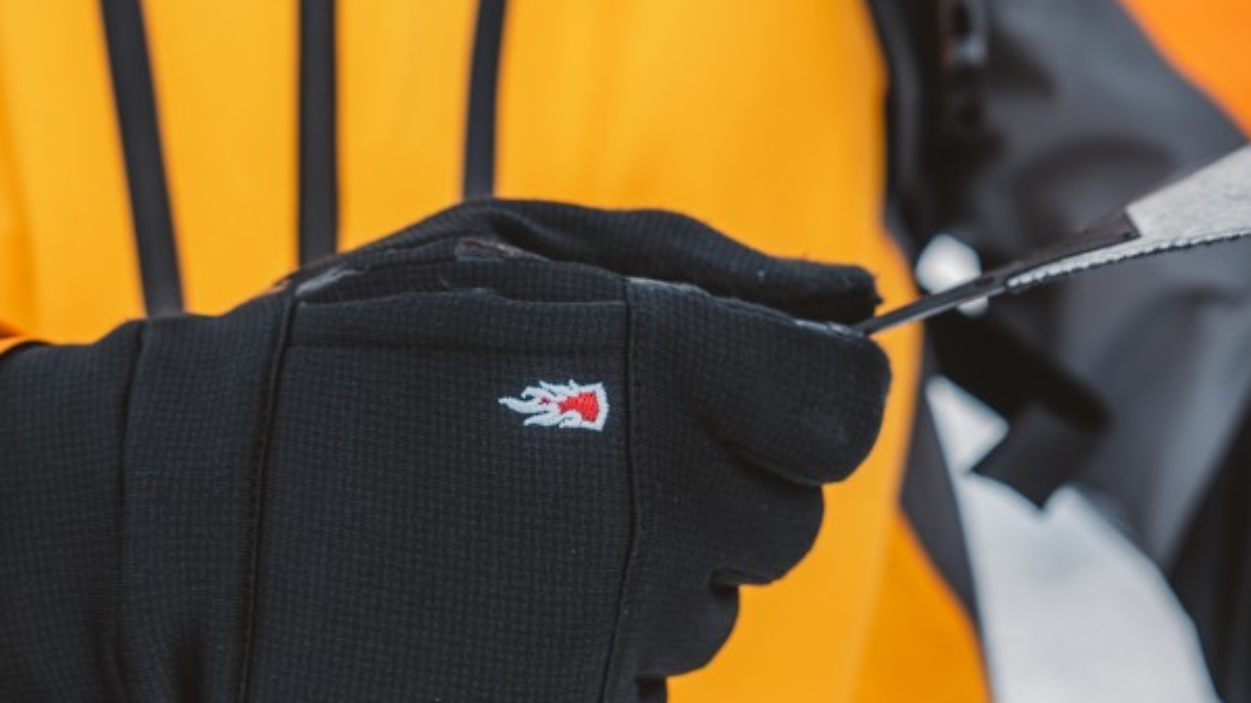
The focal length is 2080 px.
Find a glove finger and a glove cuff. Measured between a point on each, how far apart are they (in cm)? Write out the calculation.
Glove finger: at (676, 253), depth ≈ 40.9 cm
Glove cuff: at (194, 522), depth ≈ 38.5 cm
Gap across the image ≈ 10.1 cm
Depth gap = 40.9 − 38.5 = 2.4 cm
Total distance = √(gap across the image² + depth gap²) = √(10.1² + 2.4²) = 10.4 cm
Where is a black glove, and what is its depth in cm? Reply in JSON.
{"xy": [382, 518], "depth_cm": 38.3}
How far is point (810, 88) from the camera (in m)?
0.533
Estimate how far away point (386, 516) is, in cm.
38.3
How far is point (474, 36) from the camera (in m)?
0.501
